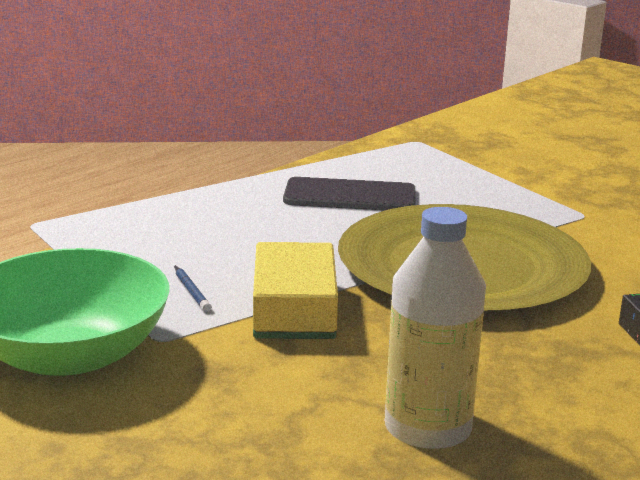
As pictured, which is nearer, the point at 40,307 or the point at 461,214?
the point at 461,214

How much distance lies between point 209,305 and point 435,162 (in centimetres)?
45.5

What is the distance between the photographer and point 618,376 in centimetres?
87.0

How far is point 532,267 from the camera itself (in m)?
1.038

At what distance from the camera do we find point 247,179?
1240 millimetres

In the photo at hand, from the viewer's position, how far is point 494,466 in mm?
756

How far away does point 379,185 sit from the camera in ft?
3.973

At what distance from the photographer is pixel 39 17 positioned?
3616 mm

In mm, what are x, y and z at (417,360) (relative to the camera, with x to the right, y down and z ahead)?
(66, 82, 748)

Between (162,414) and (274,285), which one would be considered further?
(274,285)

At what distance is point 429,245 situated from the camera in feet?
2.409

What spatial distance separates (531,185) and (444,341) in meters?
0.550

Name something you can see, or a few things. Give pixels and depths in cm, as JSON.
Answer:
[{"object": "plate", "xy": [493, 239], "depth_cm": 109.5}, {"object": "sponge", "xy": [295, 291], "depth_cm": 89.8}]

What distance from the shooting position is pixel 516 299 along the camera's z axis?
0.959 metres

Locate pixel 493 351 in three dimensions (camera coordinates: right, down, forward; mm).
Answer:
(142, 91, 901)

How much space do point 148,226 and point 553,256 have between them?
0.402 metres

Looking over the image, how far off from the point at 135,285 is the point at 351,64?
294.6 cm

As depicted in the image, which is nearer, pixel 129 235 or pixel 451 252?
pixel 451 252
